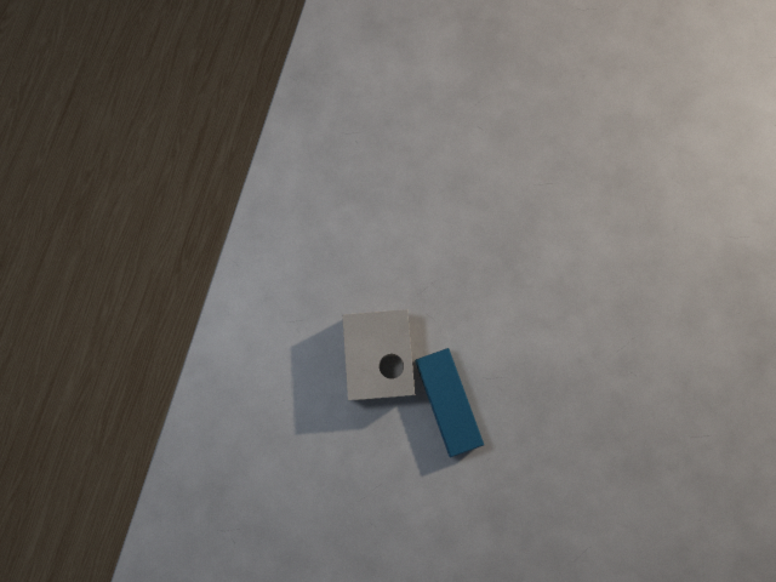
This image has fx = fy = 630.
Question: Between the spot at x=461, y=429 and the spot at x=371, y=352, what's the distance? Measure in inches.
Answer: Roughly 5 inches

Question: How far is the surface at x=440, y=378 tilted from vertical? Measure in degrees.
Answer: Roughly 90 degrees

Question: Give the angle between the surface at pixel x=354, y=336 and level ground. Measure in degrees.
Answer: Roughly 0 degrees

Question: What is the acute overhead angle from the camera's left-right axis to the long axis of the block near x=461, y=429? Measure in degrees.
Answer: Roughly 71 degrees

